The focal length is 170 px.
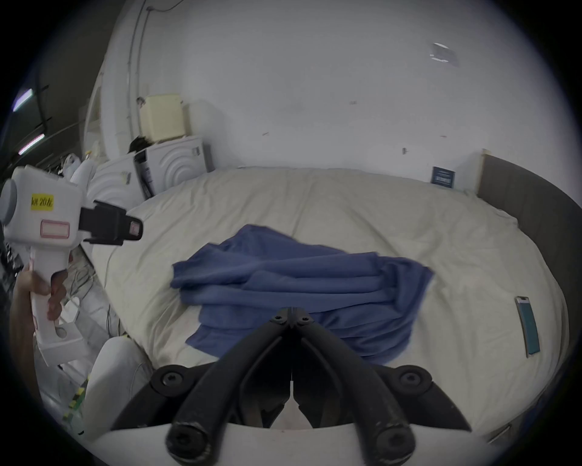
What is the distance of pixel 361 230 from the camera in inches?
16.03

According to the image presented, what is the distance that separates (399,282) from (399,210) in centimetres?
39.6

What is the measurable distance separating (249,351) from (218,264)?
26.7 centimetres

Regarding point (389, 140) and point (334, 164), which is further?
point (334, 164)

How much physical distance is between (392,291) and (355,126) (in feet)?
3.543

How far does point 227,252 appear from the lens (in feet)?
1.094

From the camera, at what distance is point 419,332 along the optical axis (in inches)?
7.05

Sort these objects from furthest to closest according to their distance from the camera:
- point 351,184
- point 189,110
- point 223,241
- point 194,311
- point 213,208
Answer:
point 189,110 > point 351,184 > point 213,208 > point 223,241 > point 194,311

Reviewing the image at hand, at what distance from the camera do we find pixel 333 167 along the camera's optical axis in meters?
1.111

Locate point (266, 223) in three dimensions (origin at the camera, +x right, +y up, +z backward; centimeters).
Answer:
(-6.5, 2.7, -45.8)

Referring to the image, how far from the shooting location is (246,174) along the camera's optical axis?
99.2 cm

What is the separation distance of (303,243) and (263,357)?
1.061ft

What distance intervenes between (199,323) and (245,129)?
1.405 m

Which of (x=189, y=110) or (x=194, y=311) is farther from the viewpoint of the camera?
(x=189, y=110)

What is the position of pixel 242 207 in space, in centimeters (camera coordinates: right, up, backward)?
(-16.0, 8.3, -55.3)

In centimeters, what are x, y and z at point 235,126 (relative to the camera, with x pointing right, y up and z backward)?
(-47.0, 88.9, -122.2)

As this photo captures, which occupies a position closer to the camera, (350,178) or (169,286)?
(169,286)

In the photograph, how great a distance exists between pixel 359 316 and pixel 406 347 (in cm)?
9.4

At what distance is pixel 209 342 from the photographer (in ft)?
0.620

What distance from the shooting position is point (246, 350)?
0.062m

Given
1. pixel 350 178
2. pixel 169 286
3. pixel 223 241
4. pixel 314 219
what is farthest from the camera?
pixel 350 178

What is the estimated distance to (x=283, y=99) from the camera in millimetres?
980

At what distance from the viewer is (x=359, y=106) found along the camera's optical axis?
832 millimetres
